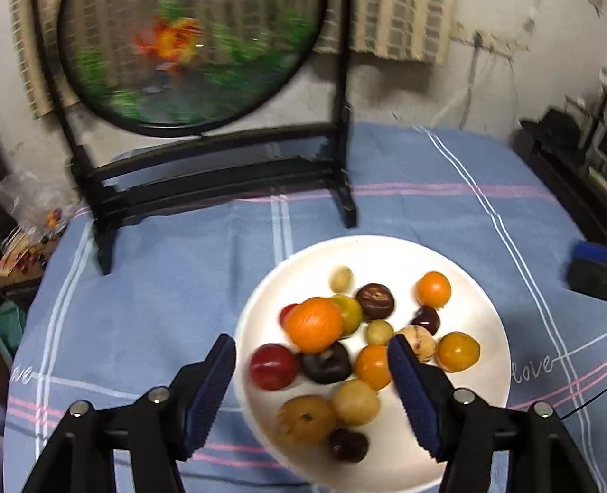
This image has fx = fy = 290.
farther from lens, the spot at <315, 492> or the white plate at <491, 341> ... The white plate at <491, 341>
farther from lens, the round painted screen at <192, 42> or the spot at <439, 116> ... The spot at <439, 116>
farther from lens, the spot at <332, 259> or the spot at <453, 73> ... The spot at <453, 73>
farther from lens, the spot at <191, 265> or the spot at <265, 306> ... The spot at <191, 265>
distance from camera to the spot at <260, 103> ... 30.2 centimeters
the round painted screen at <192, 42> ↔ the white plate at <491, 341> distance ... 42.7 centimeters
